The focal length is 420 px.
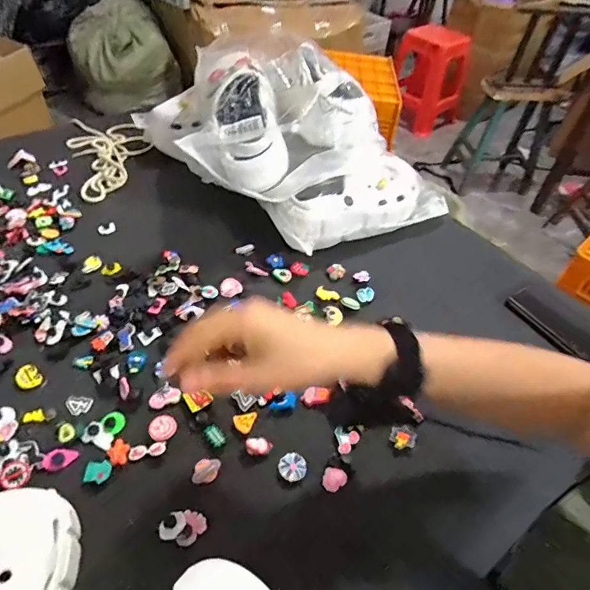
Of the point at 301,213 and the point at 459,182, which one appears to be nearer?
the point at 301,213

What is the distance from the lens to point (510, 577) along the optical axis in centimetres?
81.4

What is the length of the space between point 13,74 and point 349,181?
2.115 metres

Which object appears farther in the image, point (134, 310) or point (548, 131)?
point (548, 131)

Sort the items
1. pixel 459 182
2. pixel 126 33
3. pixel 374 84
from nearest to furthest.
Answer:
pixel 374 84
pixel 126 33
pixel 459 182

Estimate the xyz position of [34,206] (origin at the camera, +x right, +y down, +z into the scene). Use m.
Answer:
(-0.406, -0.138, 0.663)

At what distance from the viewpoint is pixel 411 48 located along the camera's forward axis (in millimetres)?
2425

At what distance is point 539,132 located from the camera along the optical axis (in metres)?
2.107

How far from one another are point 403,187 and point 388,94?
90.5cm

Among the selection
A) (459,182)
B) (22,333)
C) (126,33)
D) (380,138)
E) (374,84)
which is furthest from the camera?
(459,182)

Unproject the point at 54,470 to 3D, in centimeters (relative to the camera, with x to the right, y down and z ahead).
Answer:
(-22.7, 16.5, 40.0)

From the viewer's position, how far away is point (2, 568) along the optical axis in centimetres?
28.4

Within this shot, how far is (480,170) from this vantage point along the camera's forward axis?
220.6cm

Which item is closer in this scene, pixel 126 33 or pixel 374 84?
pixel 374 84

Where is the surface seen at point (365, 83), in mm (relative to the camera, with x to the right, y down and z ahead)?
(246, -735, 1476)

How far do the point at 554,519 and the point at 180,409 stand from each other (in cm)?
57.9

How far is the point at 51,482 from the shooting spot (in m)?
0.392

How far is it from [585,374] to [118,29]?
243.5 centimetres

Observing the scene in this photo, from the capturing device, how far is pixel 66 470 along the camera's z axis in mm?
401

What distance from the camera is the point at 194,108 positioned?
744mm

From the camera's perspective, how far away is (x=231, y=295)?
1.827 ft

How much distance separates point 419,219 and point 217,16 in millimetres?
1804

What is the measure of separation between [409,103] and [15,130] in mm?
1980
